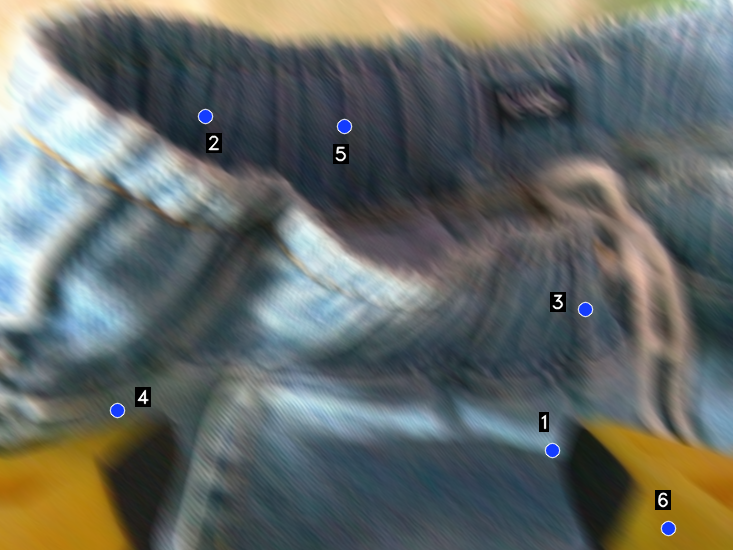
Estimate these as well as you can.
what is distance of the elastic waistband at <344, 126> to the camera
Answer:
The elastic waistband at <344, 126> sits about 13.4cm away.
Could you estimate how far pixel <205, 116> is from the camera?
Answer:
Pixel <205, 116> sits about 11.8cm away.
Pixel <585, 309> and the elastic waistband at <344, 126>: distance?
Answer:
Looks like 10.1cm.
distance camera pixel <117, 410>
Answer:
Approximately 11.1cm.
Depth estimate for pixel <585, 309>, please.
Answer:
Roughly 15.3cm from the viewpoint.
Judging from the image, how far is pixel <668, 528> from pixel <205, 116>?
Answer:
Estimated: 12.9cm.
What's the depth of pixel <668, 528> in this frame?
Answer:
6.8cm from the camera.
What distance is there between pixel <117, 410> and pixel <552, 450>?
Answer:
13.8cm
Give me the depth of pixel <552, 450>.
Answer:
Roughly 15.6cm from the viewpoint.
